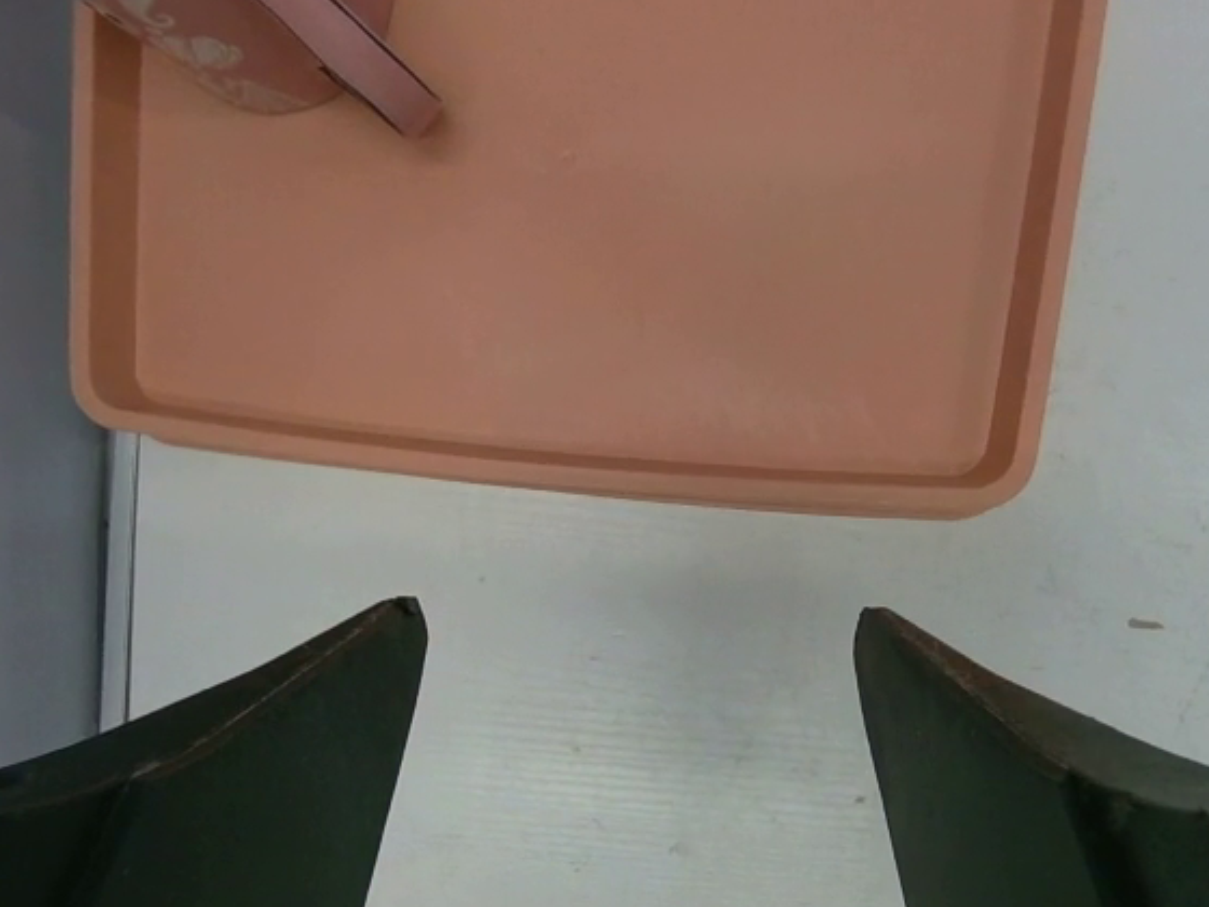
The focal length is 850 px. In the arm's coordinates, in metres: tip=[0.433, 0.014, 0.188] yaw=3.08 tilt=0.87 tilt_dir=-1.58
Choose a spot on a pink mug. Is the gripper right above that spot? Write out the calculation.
Pink mug: at (257, 44)
Where the gripper would land: (681, 565)
Gap right in the picture ≈ -0.131 m
Gap up in the picture ≈ 0.164 m
Picture right, in the arm's axes = (cos(yaw), sin(yaw)) = (cos(3.08), sin(3.08)) = (-0.998, 0.062)
Picture up, in the arm's axes = (-sin(yaw), cos(yaw)) = (-0.062, -0.998)
Move = gap right * picture right + gap up * picture up = -0.131 * (-0.998, 0.062) + 0.164 * (-0.062, -0.998) = (0.121, -0.172) m
Target = tip + move = (0.433, 0.014) + (0.121, -0.172) = (0.554, -0.158) m
Length of the move = sqrt(0.121^2 + (-0.172)^2) = 0.210 m
Lined up (within 0.02 m)? 0.210 >= 0.02, so no
